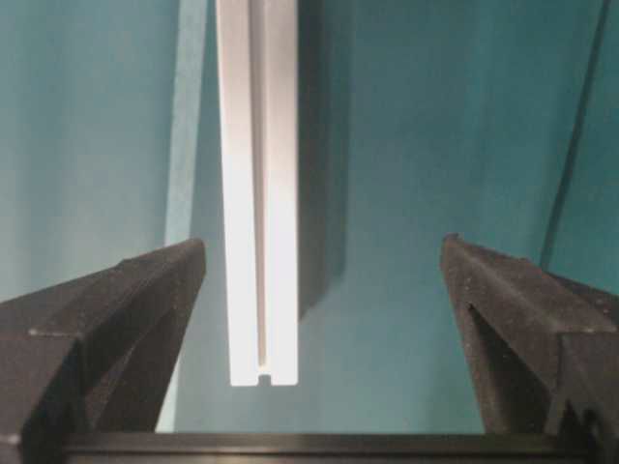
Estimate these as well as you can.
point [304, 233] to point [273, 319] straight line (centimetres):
5.8
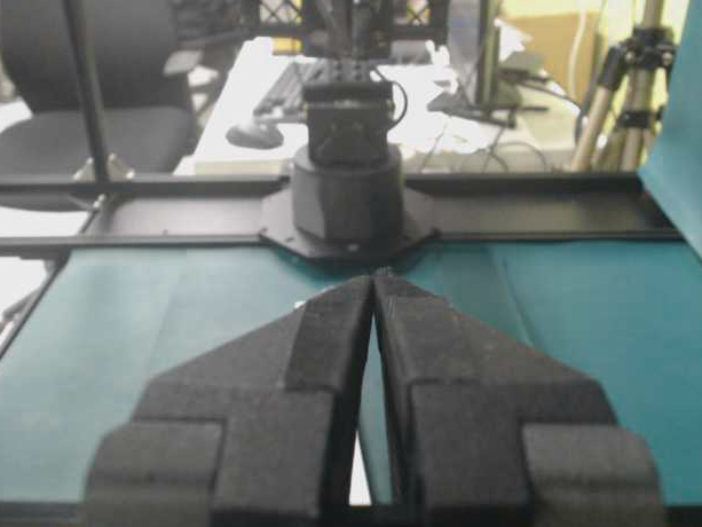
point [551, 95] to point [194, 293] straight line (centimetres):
95.5
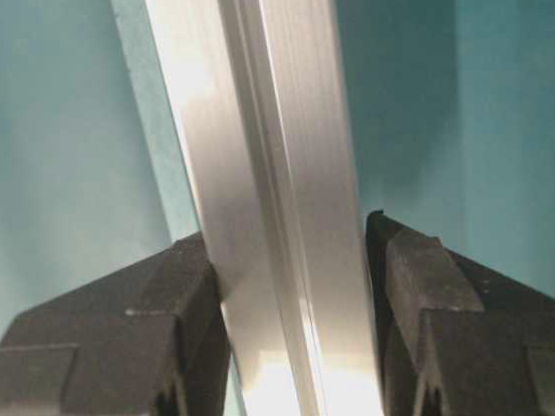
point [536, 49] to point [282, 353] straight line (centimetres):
16.2
